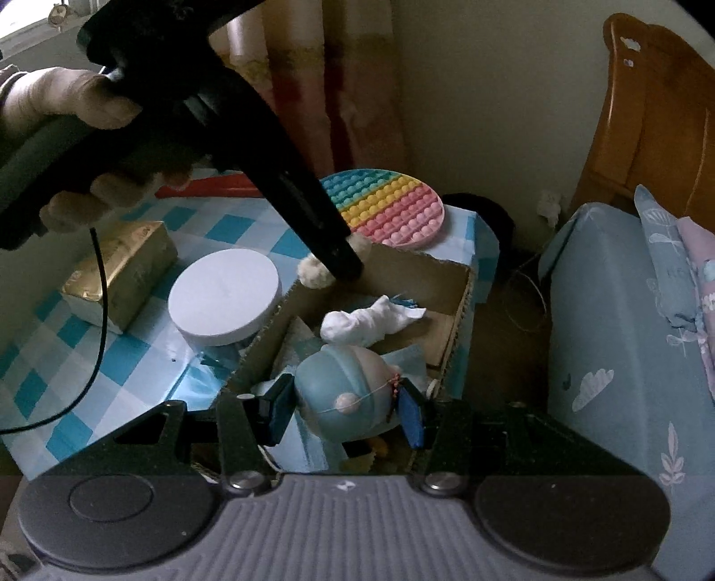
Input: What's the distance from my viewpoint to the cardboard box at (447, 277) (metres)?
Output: 0.276
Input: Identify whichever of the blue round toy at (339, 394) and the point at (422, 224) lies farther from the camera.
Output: point at (422, 224)
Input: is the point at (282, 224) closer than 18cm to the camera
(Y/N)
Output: N
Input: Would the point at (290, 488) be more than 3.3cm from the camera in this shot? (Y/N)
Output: Y
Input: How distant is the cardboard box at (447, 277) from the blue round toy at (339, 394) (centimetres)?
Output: 18.2
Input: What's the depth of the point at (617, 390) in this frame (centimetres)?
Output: 41.1
